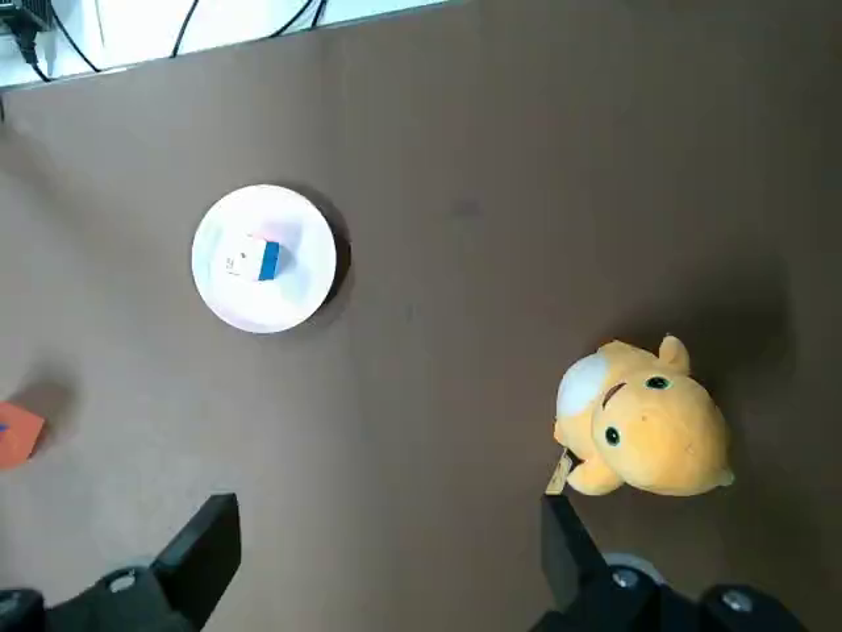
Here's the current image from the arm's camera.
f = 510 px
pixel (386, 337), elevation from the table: 0.0 cm
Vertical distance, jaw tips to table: 49.0 cm
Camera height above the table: 64.3 cm
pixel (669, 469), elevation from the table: 22.0 cm
